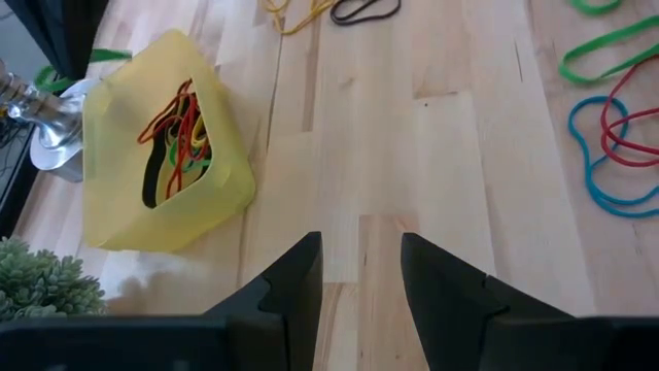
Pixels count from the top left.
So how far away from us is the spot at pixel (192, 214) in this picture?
25.5 cm.
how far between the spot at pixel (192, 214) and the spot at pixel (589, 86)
29.3 cm.
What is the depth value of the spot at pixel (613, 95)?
21.0 cm.
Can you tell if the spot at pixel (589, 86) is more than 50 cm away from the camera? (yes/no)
No.
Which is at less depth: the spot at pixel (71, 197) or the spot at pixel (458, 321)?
The spot at pixel (458, 321).
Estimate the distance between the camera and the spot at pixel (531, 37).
24.6 cm.
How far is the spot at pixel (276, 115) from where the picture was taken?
31.4 cm.
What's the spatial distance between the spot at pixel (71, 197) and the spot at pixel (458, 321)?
46.7 cm.
